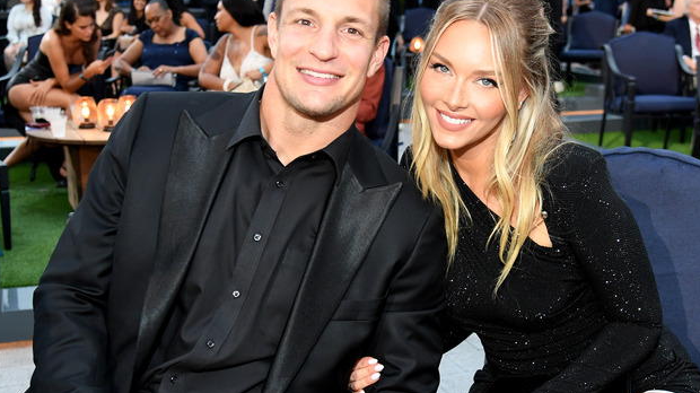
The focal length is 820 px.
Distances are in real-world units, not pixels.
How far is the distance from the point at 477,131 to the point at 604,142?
6.85 metres

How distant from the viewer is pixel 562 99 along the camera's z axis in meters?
2.32

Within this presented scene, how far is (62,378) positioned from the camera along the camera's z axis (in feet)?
5.63

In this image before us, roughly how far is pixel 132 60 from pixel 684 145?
5561 mm

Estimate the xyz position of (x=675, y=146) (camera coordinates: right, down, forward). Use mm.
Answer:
(3342, -515, 8298)

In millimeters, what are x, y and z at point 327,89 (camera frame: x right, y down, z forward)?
(-51, -248, 1898)

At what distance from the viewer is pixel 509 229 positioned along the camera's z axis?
195 cm

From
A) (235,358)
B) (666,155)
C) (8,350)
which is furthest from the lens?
(8,350)

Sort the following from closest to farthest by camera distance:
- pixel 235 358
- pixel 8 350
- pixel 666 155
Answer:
pixel 235 358, pixel 666 155, pixel 8 350

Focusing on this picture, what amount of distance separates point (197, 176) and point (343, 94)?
0.39m

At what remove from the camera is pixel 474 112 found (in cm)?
193

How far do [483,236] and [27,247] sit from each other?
3.88 m

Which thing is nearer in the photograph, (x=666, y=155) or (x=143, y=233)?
(x=143, y=233)

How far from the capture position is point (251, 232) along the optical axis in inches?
71.2

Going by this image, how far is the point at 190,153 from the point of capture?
1871 millimetres

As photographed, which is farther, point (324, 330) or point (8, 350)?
point (8, 350)

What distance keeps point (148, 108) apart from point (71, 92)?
486 centimetres

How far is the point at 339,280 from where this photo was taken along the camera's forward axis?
183 centimetres

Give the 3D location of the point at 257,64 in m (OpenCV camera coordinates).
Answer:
(-0.68, -0.98, 6.09)

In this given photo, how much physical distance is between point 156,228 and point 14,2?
13888 millimetres

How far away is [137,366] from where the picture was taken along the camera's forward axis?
5.92 ft

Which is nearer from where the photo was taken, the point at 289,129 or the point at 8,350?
the point at 289,129

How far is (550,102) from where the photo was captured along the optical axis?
204cm
